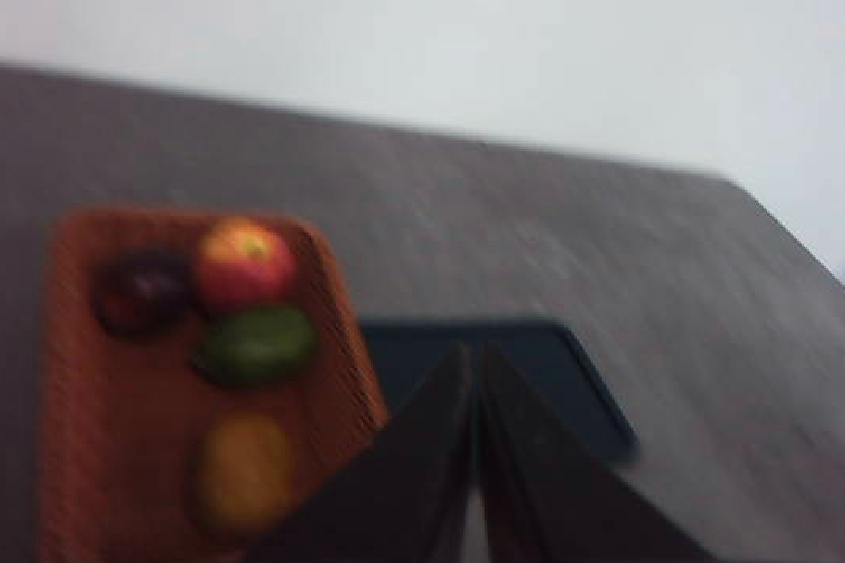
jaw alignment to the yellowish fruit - 0.132 m to the left; 0.223 m down
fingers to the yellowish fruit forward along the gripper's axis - 0.224 m
